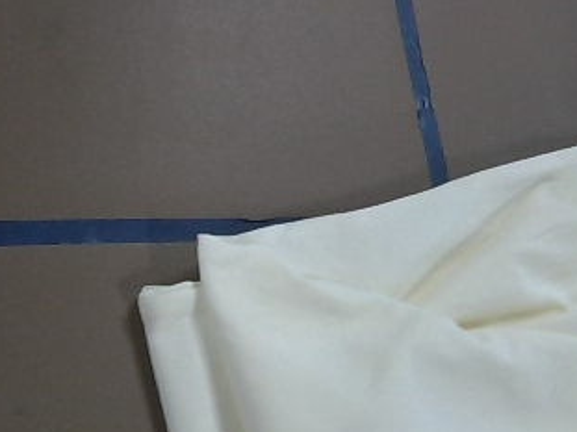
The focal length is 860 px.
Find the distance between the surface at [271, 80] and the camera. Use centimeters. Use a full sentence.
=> The range from the camera to the surface at [271, 80] is 38.9 centimeters.
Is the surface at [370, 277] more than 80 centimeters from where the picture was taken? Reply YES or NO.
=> NO
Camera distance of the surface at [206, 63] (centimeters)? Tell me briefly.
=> The scene depth at the surface at [206, 63] is 37.8 centimeters.
